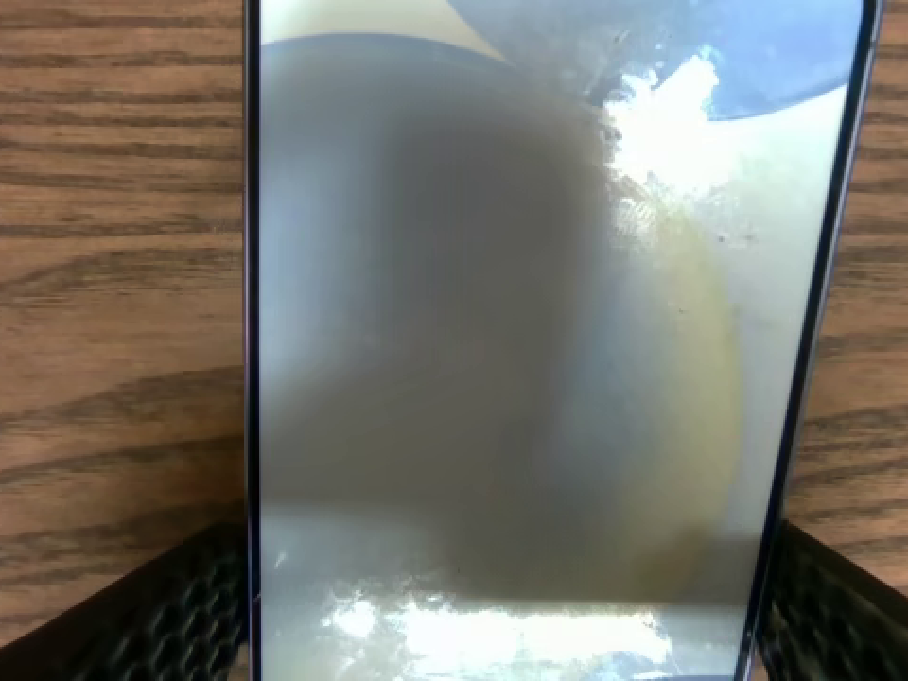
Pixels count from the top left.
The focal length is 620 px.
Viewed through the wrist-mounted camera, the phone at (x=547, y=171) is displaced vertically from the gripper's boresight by 0.058 metres up.
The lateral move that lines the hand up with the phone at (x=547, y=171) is 0.008 metres to the right.
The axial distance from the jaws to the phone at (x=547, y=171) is 0.006 metres.
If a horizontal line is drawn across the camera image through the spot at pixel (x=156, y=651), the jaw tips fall above it.
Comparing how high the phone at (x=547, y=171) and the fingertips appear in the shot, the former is higher.
